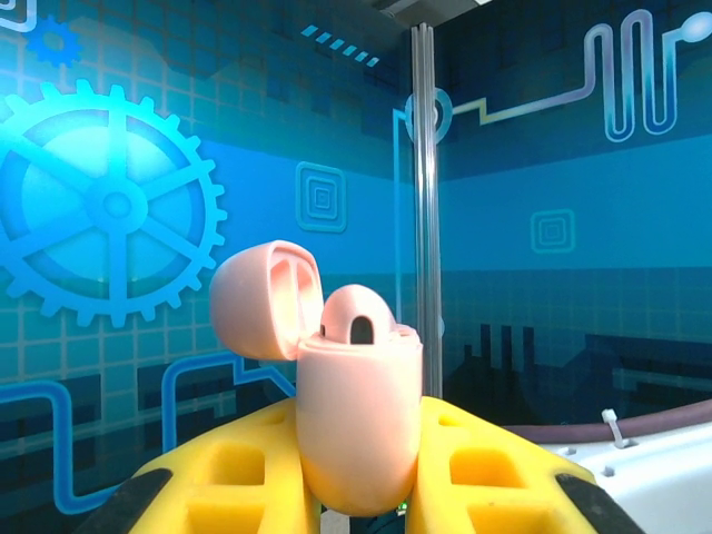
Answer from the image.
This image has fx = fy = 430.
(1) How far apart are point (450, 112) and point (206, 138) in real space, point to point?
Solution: 0.524 m
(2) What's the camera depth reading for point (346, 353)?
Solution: 0.061 m
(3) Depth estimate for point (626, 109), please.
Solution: 0.678 m
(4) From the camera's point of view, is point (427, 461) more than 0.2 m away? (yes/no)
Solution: no
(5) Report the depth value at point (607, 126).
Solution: 0.698 m
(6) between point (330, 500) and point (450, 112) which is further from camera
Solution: point (450, 112)
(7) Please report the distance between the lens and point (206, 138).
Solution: 0.602 m
